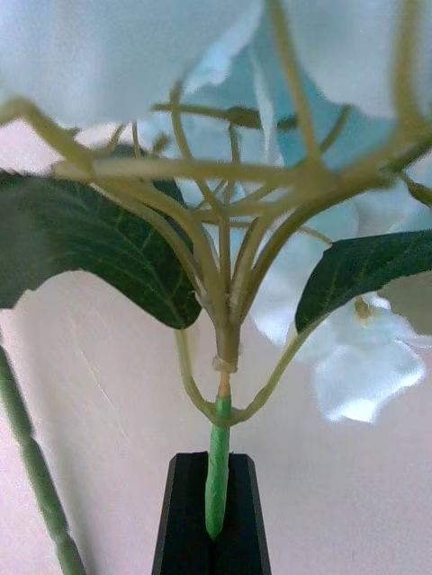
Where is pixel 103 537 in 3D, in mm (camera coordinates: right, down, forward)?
(-35, 80, 111)

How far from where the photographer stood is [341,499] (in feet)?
0.354

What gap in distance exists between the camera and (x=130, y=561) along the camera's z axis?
0.109 meters

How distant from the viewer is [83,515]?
0.112m

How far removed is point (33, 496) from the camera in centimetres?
11.4

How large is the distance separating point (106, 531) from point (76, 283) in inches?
3.21

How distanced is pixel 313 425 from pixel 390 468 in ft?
0.086

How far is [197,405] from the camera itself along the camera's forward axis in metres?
0.115

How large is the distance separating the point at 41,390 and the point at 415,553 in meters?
0.128

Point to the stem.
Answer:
(217,476)

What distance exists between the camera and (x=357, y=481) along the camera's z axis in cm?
10.8

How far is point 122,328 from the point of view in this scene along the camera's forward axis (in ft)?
0.393

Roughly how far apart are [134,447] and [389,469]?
80 millimetres

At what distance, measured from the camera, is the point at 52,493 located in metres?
0.114

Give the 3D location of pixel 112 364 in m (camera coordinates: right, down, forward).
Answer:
(-0.034, 0.026, 0.118)
